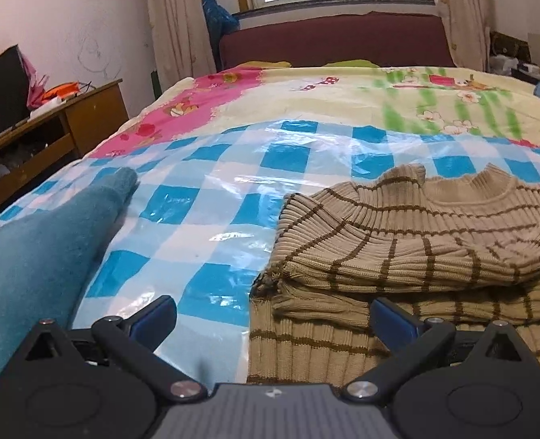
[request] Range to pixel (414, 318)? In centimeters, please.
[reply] Close to 10.1 cm.
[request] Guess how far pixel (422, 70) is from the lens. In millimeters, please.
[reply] Somewhere near 826 mm.
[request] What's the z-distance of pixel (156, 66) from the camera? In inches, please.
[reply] Close to 77.6 in.
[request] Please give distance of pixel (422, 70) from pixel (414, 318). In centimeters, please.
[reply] They're about 101.2 cm apart.
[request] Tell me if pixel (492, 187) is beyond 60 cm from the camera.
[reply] no
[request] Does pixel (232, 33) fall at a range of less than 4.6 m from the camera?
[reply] yes
